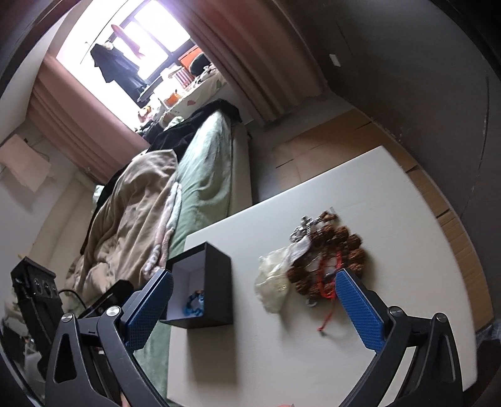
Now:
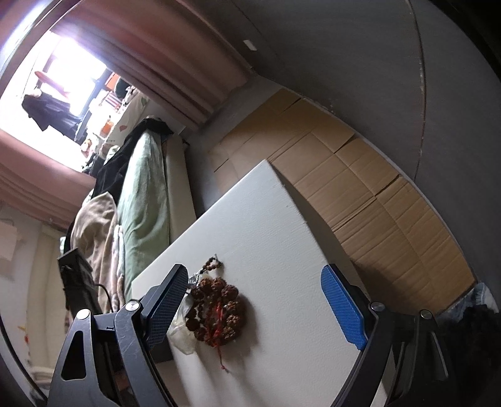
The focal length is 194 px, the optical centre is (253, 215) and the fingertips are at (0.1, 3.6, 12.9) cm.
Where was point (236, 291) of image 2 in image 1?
[359, 242]
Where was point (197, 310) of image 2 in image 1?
[308, 258]
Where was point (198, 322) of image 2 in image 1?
[306, 271]
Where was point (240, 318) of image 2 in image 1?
[363, 267]
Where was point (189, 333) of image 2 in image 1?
[281, 288]
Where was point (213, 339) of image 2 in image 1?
[325, 290]
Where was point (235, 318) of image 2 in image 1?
[358, 266]
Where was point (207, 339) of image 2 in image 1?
[316, 290]
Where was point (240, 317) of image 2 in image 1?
[363, 267]
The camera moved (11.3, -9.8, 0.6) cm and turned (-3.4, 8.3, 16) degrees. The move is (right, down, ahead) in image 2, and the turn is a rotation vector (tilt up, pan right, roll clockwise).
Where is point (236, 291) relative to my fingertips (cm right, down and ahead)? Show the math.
In image 1: (359, 242)
Lens distortion: too large to triangulate
Depth by eye ≈ 20.6 cm
Right of the camera ≈ -1.8 cm
Down from the camera ≈ 8.5 cm
Offset = (right, down, depth) - fingertips = (-1.8, 8.5, 20.6) - (0.1, 3.6, 12.9) = (-1.9, 4.9, 7.7) cm
If I closed now, would that point be between the fingertips? no
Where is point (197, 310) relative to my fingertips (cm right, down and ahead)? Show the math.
In image 1: (308, 258)
Lens distortion: too large to triangulate
Depth by eye ≈ 22.0 cm
Right of the camera ≈ -7.2 cm
Down from the camera ≈ 12.2 cm
Offset = (right, down, depth) - fingertips = (-7.2, 12.2, 22.0) - (0.1, 3.6, 12.9) = (-7.3, 8.6, 9.1) cm
If I closed now, would that point be between the fingertips? no
